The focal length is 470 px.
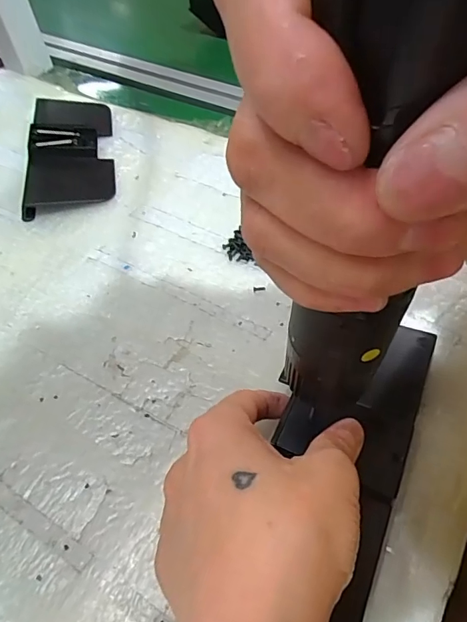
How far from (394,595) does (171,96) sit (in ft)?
1.55

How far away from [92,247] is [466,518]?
292mm

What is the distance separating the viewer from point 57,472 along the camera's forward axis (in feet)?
0.81

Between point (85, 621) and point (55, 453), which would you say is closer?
point (85, 621)

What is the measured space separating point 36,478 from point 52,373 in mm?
64

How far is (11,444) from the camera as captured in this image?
10.18 inches

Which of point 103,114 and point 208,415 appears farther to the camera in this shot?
point 103,114

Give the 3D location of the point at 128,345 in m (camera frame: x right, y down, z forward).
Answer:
(-0.066, 0.022, 0.293)

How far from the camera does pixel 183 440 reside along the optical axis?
0.831 ft

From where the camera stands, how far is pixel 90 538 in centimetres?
22.8

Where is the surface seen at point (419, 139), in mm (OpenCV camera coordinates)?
(30, -28, 76)

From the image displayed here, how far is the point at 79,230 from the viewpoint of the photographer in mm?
362

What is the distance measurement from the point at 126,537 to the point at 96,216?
0.24 meters

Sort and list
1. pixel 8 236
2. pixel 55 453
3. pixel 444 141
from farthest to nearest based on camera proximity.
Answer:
pixel 8 236
pixel 55 453
pixel 444 141

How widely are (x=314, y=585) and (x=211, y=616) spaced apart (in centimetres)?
2.9

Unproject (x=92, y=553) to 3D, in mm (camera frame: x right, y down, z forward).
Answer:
(-67, 117, 223)

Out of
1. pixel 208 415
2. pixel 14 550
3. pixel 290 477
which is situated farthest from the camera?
pixel 14 550

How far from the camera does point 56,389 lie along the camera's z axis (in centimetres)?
27.7

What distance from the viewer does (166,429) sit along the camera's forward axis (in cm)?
25.9

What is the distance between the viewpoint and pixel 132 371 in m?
0.28

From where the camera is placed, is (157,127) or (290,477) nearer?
(290,477)

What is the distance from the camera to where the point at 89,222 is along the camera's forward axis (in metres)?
0.37

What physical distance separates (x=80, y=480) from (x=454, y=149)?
0.24 metres
